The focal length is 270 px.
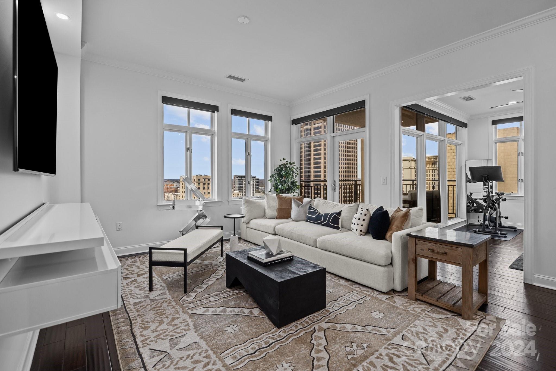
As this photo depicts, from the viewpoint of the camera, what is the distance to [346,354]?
1.74m

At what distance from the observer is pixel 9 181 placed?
124 centimetres

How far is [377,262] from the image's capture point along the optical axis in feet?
8.72

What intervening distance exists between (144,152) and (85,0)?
2.06m

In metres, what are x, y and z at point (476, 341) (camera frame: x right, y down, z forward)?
(1.35, 1.06, 1.86)

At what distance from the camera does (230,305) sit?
2416mm

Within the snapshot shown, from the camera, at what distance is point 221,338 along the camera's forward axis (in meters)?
1.92

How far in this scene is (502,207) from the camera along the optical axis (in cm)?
659

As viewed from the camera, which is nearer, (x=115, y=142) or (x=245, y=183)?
(x=115, y=142)

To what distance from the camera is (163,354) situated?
1751 millimetres

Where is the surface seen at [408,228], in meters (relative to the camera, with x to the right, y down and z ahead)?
(1.39, 0.45, 2.89)

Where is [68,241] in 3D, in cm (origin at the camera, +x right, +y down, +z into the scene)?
(-65, 17, 84)

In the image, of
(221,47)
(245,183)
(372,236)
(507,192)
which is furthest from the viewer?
(507,192)

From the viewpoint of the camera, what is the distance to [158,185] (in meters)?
4.36

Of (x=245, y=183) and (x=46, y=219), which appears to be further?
(x=245, y=183)

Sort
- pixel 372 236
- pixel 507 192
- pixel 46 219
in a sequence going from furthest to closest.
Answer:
pixel 507 192, pixel 372 236, pixel 46 219

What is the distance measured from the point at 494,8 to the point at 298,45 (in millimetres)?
2080

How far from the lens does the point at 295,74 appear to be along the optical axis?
14.9 feet

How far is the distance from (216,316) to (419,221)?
7.54 feet

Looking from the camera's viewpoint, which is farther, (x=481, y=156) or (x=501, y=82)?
(x=481, y=156)

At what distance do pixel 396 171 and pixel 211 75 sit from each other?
3.37 metres

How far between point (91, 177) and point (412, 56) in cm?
478

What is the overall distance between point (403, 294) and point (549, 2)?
3160mm
